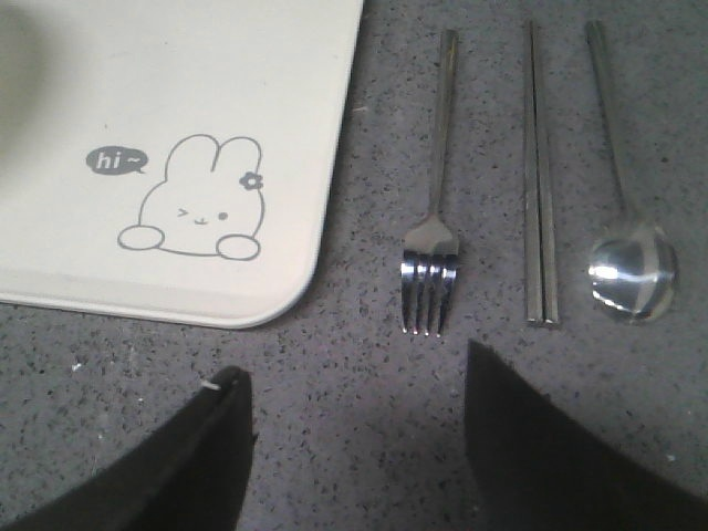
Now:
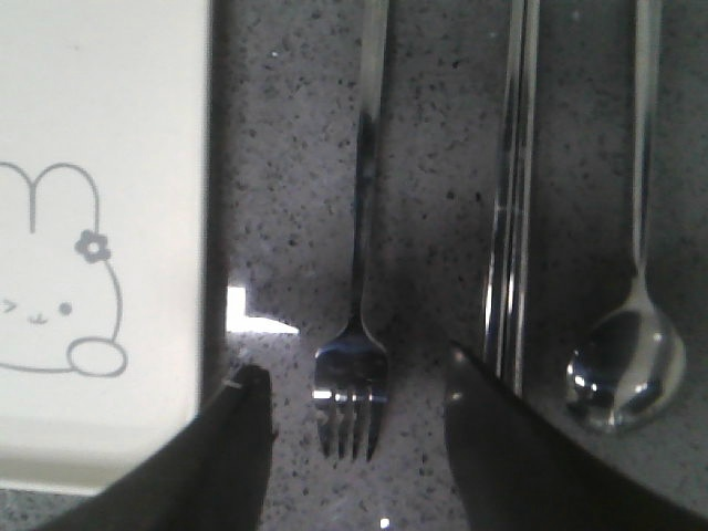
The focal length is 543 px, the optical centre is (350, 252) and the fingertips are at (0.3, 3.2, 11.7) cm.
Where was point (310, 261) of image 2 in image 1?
[398, 200]
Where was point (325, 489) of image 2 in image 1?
[403, 358]
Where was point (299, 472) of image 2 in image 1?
[381, 343]
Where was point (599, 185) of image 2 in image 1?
[592, 165]
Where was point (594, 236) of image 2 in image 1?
[595, 193]
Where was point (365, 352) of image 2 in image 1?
[441, 237]
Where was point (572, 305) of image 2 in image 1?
[587, 233]
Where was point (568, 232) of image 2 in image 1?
[576, 190]
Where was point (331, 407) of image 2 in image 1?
[412, 282]
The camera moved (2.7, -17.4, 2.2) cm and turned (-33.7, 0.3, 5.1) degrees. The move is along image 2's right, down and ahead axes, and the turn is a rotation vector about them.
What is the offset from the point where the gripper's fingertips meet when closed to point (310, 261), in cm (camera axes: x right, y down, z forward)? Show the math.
Same point in image 1: (398, 200)
Lens distortion: small
With the camera's turn undone = (398, 200) rotated by (33.7, -0.3, -5.1) degrees = (385, -196)
Disparity in y = -196 − 261 = -457 px
Pixels from centre = -196 − 252 = -448 px
Depth = (focal length × move down − pixels from centre × move ahead) / disparity = (543 × (-17.4) − (-448) × 2.2) / (-457) = (-9448.2 − (-985.6)) / (-457) = -8462.6 / (-457) = 18.5 cm
Right of the camera = (x − centre x) × depth / focal length = (310 − 350) × 18.5 / 543 = -1.4 cm
Down from the camera = (y − centre y) × depth / focal length = (261 − 252) × 18.5 / 543 = 0.3 cm
Offset = (right, down, depth) − fingertips = (-1.4, 0.3, 18.5) − (0.3, 3.2, 11.7) = (-1.7, -2.9, 6.8) cm
Between the fingers? no
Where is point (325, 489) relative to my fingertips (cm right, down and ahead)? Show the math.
Same point in image 1: (403, 358)
Lens distortion: small
With the camera's turn undone = (403, 358) rotated by (33.7, -0.3, -5.1) degrees = (398, 20)
Disparity in y = 20 − 489 = -469 px
Pixels from centre = 20 − 252 = -232 px
Depth = (focal length × move down − pixels from centre × move ahead) / disparity = (543 × (-17.4) − (-232) × 2.2) / (-469) = (-9448.2 − (-510.4)) / (-469) = -8937.8 / (-469) = 19.1 cm
Right of the camera = (x − centre x) × depth / focal length = (325 − 350) × 19.1 / 543 = -0.9 cm
Down from the camera = (y − centre y) × depth / focal length = (489 − 252) × 19.1 / 543 = 8.3 cm
Offset = (right, down, depth) − fingertips = (-0.9, 8.3, 19.1) − (0.3, 3.2, 11.7) = (-1.2, 5.1, 7.4) cm
Between the fingers? no
